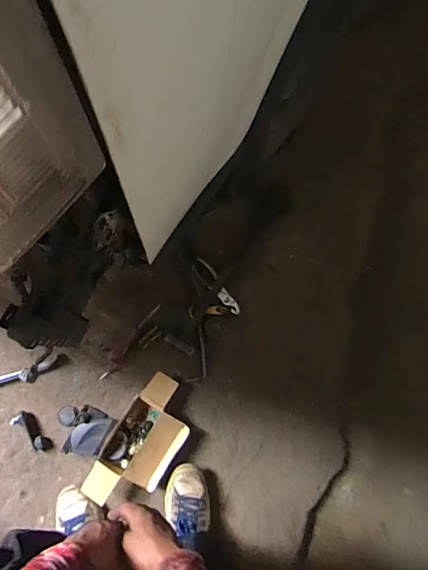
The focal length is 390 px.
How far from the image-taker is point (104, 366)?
1.014 m

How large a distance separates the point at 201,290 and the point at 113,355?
28.5 centimetres

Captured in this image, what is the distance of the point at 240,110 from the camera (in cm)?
60.2

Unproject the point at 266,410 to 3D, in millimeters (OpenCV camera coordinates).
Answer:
(138, 331, 1028)

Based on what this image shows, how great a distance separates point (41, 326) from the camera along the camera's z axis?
435mm

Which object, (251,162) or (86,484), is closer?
(86,484)

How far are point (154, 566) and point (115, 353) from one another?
574 millimetres

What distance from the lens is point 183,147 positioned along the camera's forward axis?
61.1 centimetres

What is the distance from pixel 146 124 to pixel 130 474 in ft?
2.565

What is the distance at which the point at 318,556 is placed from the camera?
3.140 ft

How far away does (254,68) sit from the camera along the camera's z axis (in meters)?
0.551

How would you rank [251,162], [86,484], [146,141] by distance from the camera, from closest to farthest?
[146,141] → [86,484] → [251,162]

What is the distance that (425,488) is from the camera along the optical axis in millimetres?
1084

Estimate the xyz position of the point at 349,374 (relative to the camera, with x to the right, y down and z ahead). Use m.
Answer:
(0.385, 0.253, 1.107)

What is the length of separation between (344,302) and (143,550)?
0.843 m

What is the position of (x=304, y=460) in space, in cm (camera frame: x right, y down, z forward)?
(23.1, 44.9, 99.9)

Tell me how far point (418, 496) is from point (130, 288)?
956 mm

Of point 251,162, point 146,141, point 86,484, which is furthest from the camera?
point 251,162

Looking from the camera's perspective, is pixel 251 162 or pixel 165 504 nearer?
pixel 165 504

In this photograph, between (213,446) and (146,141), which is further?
(213,446)

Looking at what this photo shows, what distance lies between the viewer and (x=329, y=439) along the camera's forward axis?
1.009 meters

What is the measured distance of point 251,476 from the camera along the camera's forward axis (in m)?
0.983

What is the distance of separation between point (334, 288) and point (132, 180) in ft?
2.412
